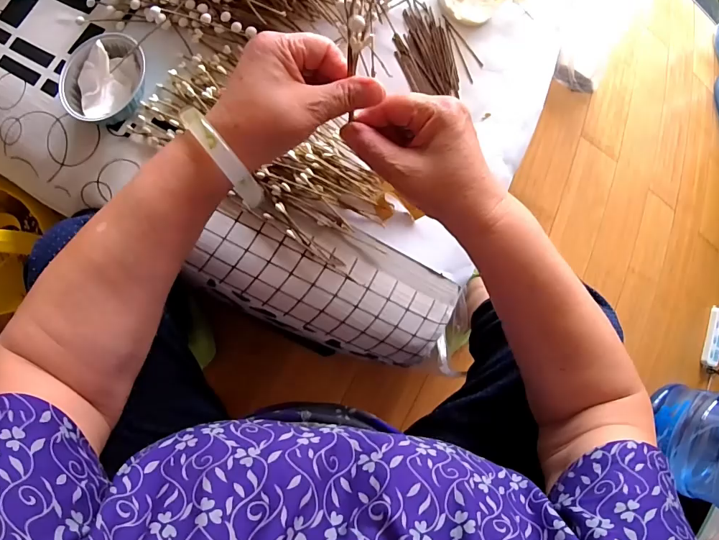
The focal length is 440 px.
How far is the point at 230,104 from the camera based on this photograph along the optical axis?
0.233 meters

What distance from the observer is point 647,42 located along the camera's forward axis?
96.6cm

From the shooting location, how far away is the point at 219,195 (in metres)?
0.263

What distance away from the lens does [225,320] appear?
728 millimetres

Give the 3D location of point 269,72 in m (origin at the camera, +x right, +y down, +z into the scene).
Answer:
(-0.053, -0.112, 0.232)

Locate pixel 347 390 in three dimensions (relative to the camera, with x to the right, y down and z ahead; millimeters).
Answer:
(-23, 223, 798)

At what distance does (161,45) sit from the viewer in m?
0.335

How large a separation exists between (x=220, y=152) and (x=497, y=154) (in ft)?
0.942

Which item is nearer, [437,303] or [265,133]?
[265,133]

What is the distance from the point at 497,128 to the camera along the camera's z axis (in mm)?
413

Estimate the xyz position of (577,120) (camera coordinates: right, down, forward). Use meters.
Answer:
(0.509, -0.333, 0.891)

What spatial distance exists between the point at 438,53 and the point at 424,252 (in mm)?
199

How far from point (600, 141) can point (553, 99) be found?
166 millimetres

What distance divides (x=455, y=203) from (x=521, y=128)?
8.36 inches

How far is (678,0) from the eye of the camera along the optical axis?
3.314ft

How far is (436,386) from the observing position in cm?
82.3

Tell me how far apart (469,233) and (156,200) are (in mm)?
196

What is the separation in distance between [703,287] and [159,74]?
4.513 ft

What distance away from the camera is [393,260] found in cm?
38.7
